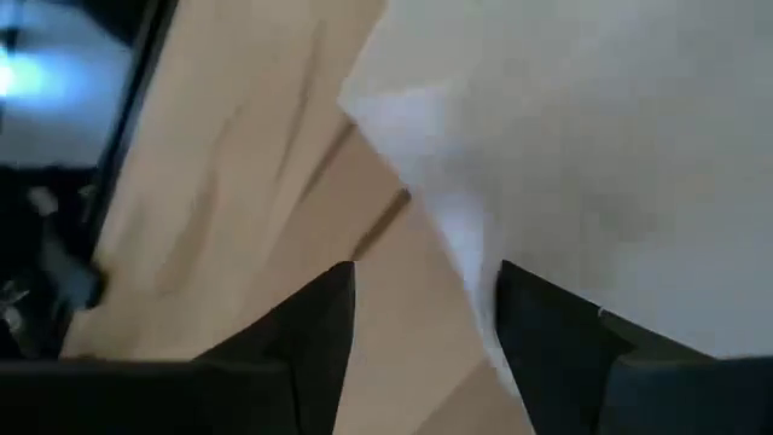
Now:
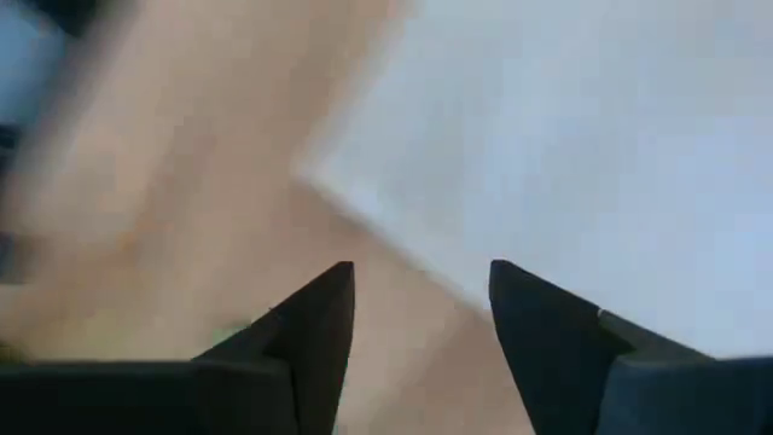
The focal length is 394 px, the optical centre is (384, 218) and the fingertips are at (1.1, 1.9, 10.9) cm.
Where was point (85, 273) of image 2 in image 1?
[140, 304]
